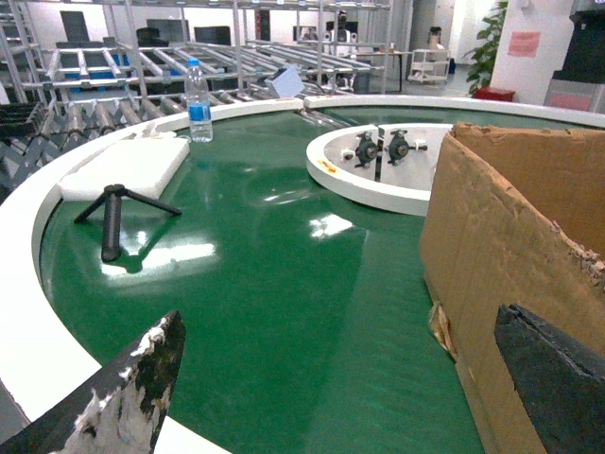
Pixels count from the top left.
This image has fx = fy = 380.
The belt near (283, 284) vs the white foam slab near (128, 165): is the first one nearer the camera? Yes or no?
Yes
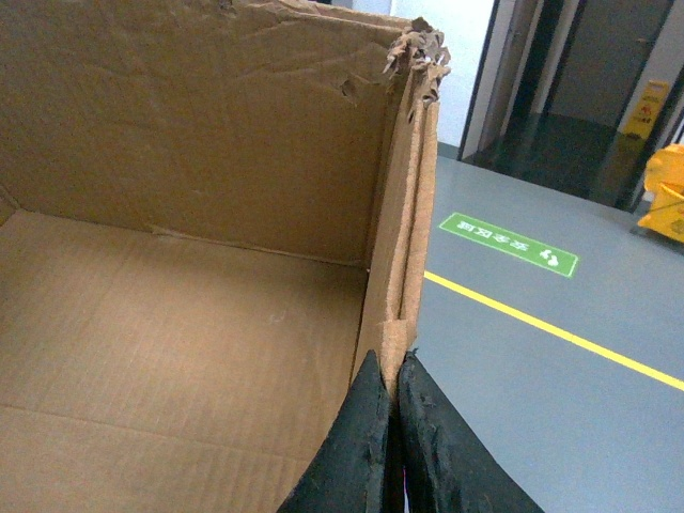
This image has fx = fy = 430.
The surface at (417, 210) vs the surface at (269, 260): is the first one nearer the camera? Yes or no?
Yes
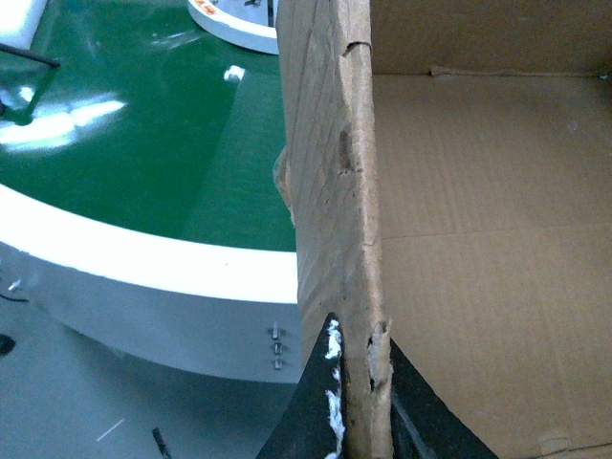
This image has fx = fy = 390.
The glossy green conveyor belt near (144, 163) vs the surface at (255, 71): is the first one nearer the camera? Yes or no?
Yes
